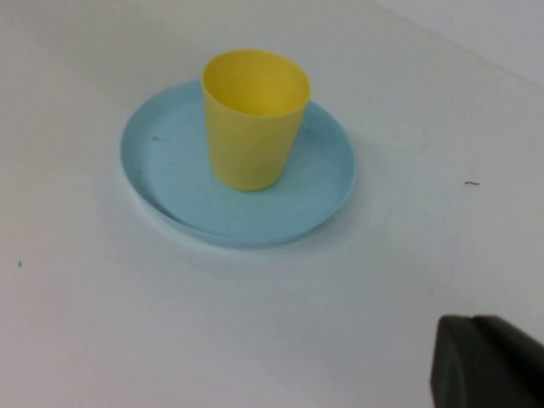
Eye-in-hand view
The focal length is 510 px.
Q1. How wide is the cup where the fingers would close on it?
A1. around 6.5 centimeters

Q2. How far is the cup from me, looking through this camera?
A2. around 38.3 centimeters

Q3. distance camera the pale blue plate
A3. around 40.0 centimeters

Q4. How long is the cup please?
A4. around 9.9 centimeters

Q5. How far are the pale blue plate at (163, 144) and the cup at (256, 91) from each other?
A5. around 8.3 centimeters

